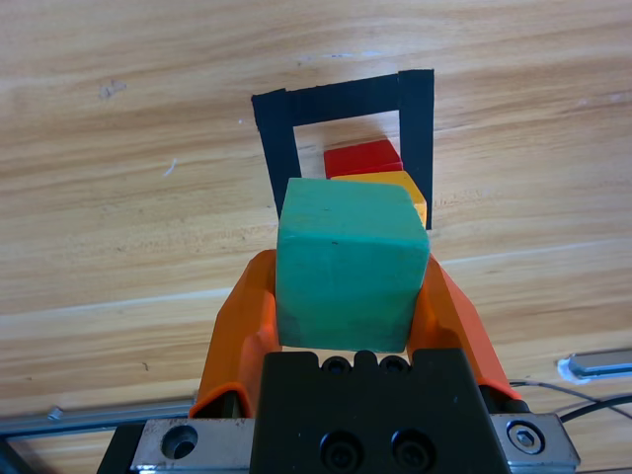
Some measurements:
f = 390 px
A gripper closing on the teal-green cube needs an opening of about 1.5 inches.
The teal-green cube appears at a camera distance of 4.0 inches.
